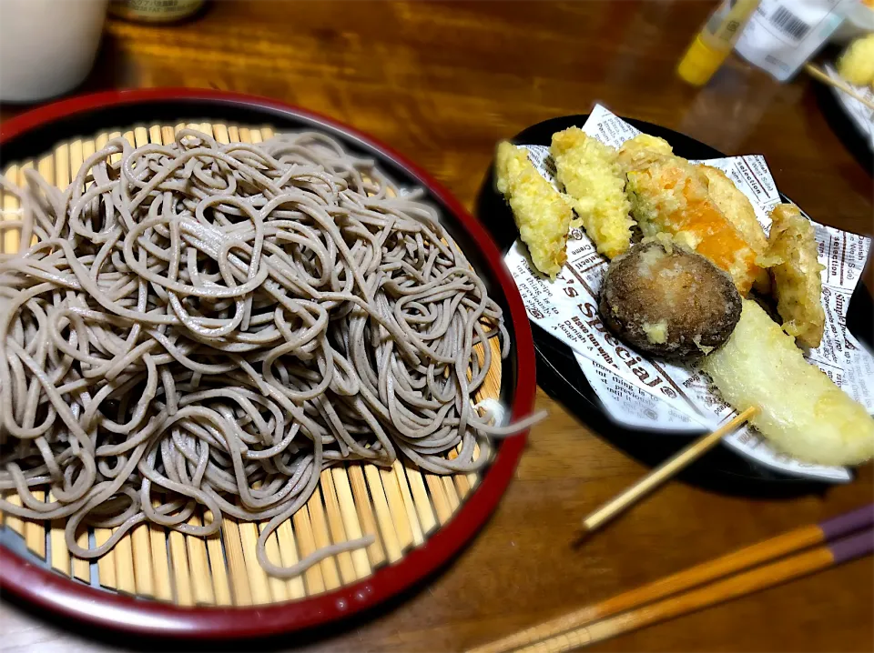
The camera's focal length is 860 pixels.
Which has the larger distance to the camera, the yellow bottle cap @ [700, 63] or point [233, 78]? yellow bottle cap @ [700, 63]
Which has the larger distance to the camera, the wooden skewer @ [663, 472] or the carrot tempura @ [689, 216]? carrot tempura
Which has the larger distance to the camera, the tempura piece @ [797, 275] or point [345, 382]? tempura piece @ [797, 275]
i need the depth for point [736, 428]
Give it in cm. 35.5
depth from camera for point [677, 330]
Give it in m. 0.357
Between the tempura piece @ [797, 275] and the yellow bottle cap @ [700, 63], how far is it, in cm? 18.8
